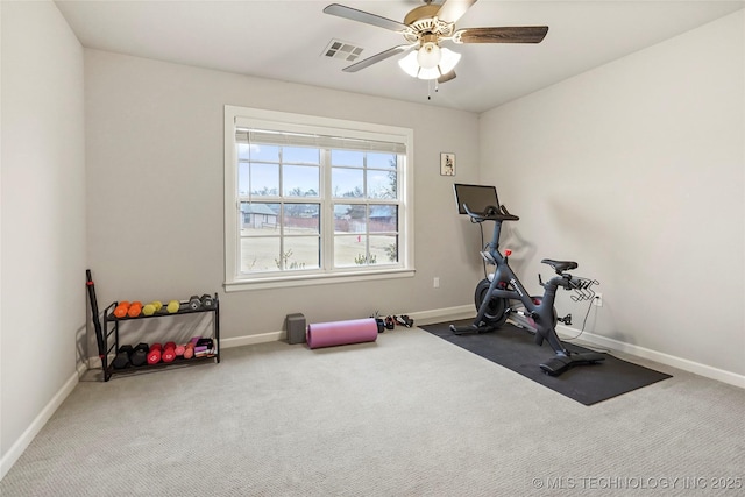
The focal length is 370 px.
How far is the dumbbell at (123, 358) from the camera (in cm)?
286.7
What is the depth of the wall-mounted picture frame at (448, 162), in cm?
469.1
